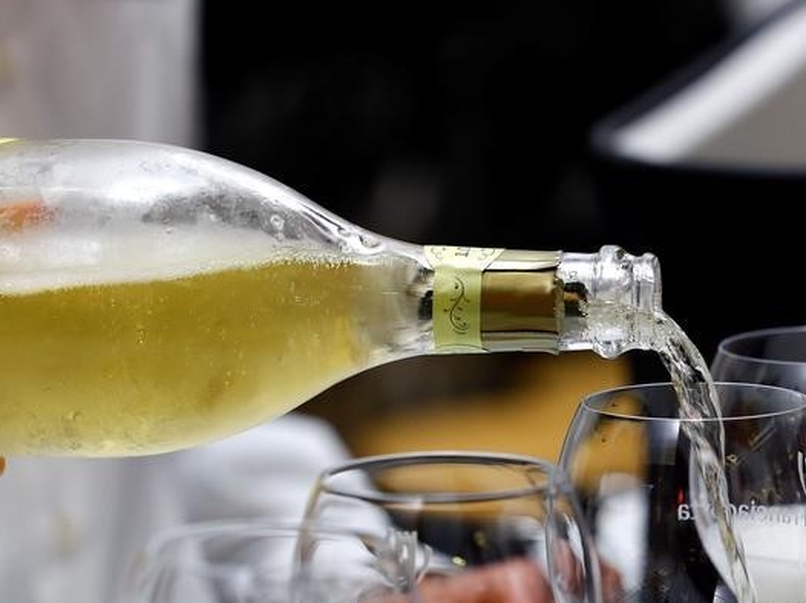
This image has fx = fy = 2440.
(1) check: width of the bottle neck < 70 millimetres? (yes/no)
Solution: Yes.
(2) How long is the bottle neck in mm?
Solution: About 74 millimetres.
(3) Kindly provide the distance between the bottle neck at (541,299) and the wine bottle at (134,299). Answer in mm.
Solution: About 136 millimetres.
